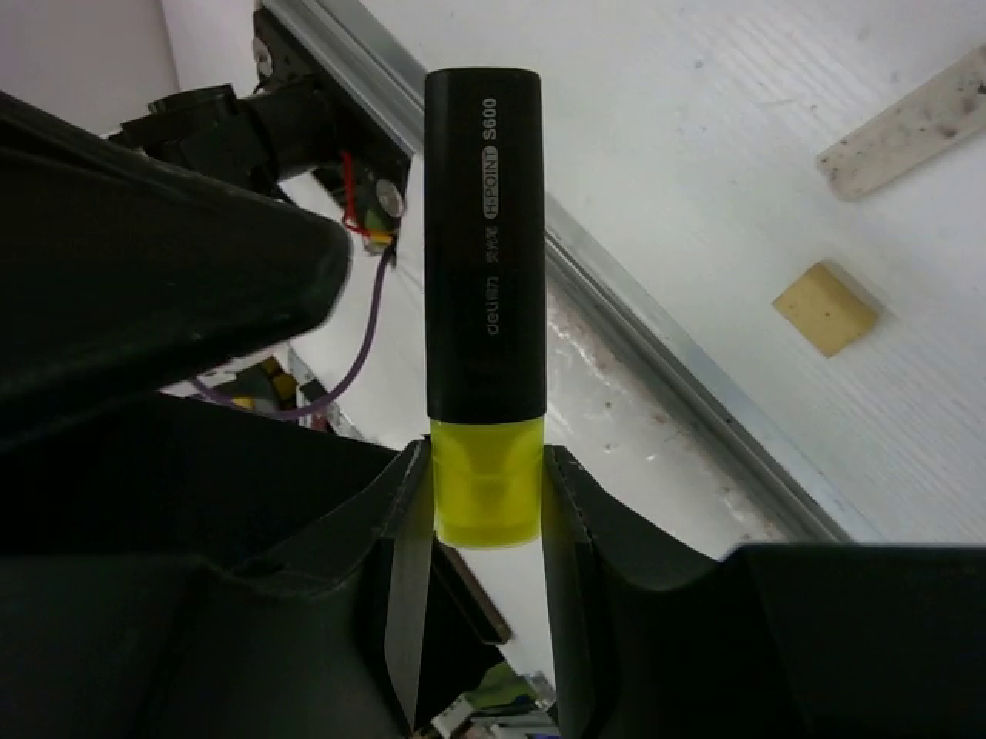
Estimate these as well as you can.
From the image, the width of the yellow-ended highlighter at (x=484, y=157) is estimated at 0.025 metres.
Lengthwise, the yellow-ended highlighter at (x=484, y=157) comes in at around 0.100 metres.
The distance from the beige eraser at (x=820, y=307) to the yellow-ended highlighter at (x=484, y=157) is 0.178 metres.
The beige eraser at (x=820, y=307) has a width of 0.031 metres.
Of the yellow-ended highlighter at (x=484, y=157) and the beige eraser at (x=820, y=307), the more remote from the camera is the beige eraser.
